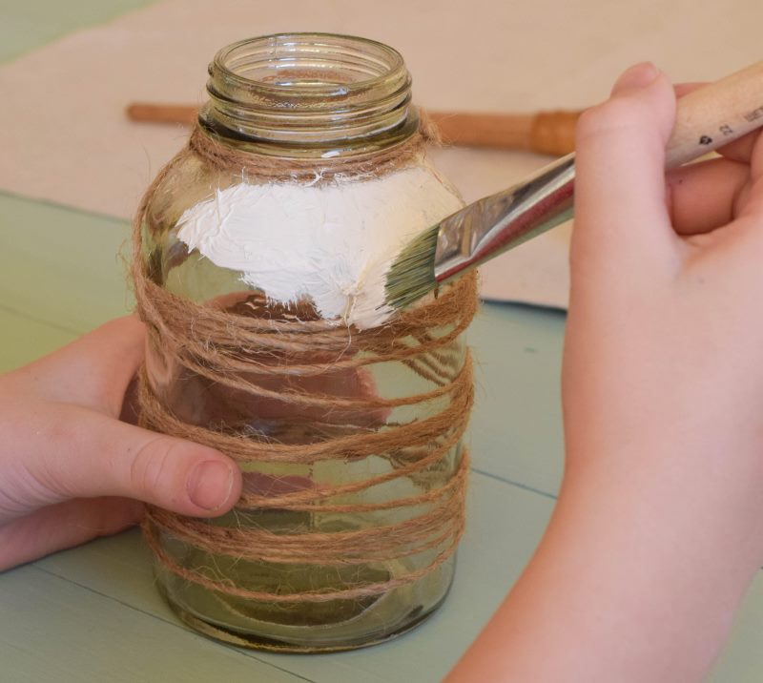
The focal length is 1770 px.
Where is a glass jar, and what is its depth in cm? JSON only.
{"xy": [309, 382], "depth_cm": 51.0}
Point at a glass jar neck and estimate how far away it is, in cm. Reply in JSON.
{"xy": [310, 96], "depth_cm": 47.9}
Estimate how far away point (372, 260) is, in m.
0.48
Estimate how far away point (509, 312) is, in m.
0.74
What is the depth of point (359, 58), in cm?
51.8
